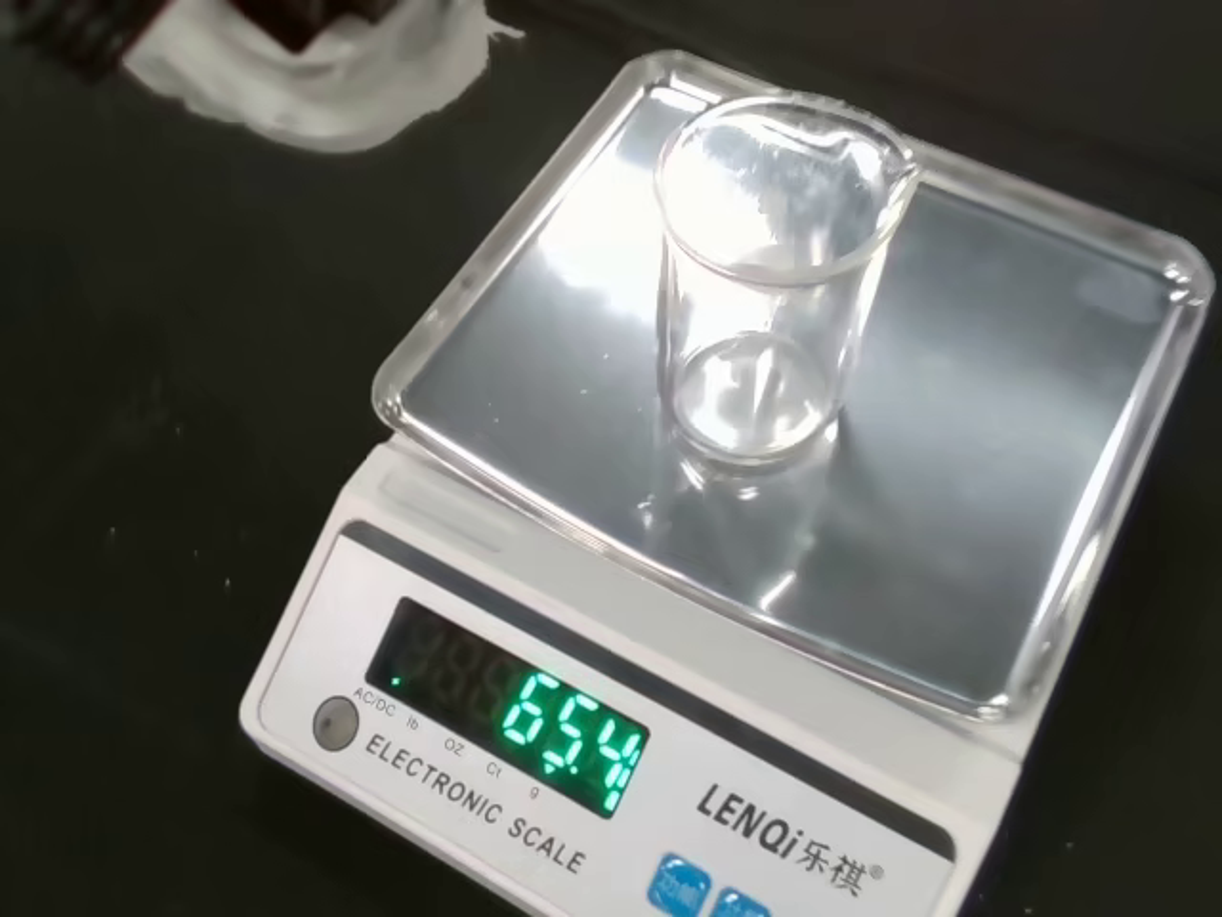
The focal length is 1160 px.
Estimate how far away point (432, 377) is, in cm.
31.4
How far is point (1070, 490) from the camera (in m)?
0.30
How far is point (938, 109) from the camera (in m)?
0.47
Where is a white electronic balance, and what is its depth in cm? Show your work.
Location: (634, 679)
Edge pixels: (376, 383), (1061, 660)
Apparent size = √((1061 − 376)² + (660 − 383)²) = 739 px
True size ≈ 18.5 cm
Distance from the camera = focal length × true size / apparent size = 1160 × 18.5 / 739 = 29.0 cm
